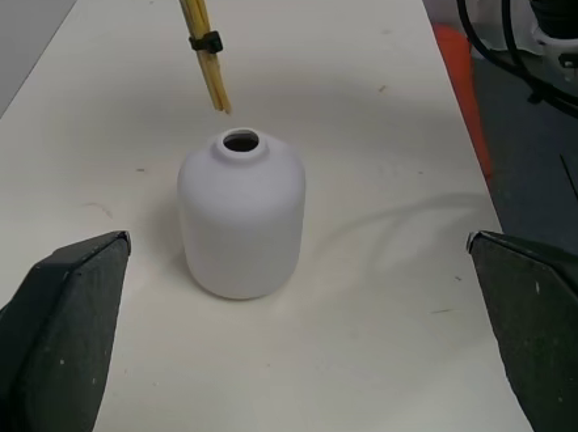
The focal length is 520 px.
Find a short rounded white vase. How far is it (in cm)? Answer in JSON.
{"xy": [241, 183], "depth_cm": 24.4}
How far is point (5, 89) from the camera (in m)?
0.433
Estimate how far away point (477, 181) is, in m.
0.349
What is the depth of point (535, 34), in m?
0.306
